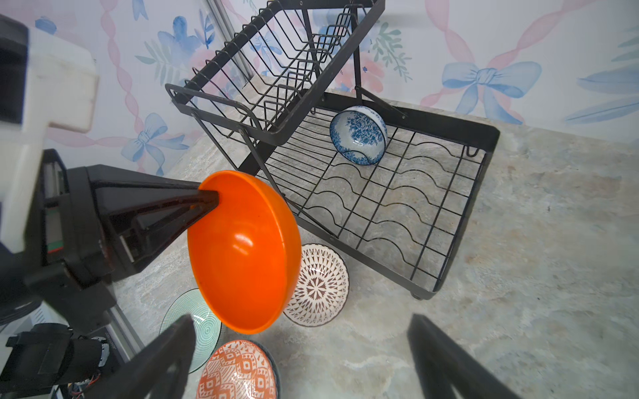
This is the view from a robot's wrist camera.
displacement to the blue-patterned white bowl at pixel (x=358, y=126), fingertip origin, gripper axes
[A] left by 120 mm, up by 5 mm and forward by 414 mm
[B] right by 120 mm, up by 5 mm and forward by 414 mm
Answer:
B
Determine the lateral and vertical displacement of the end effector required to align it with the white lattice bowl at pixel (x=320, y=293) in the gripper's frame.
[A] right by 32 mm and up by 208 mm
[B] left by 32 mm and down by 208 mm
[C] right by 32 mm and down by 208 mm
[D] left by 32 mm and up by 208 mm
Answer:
C
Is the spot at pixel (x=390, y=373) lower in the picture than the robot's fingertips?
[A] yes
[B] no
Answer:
A
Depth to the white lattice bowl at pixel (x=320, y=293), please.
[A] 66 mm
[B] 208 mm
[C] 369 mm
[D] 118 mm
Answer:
C
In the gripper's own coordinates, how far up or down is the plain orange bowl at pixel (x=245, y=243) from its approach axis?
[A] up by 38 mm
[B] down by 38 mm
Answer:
B
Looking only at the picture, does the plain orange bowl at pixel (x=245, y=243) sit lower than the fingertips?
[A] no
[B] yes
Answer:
A
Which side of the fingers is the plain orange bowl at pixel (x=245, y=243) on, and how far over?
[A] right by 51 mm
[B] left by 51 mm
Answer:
B
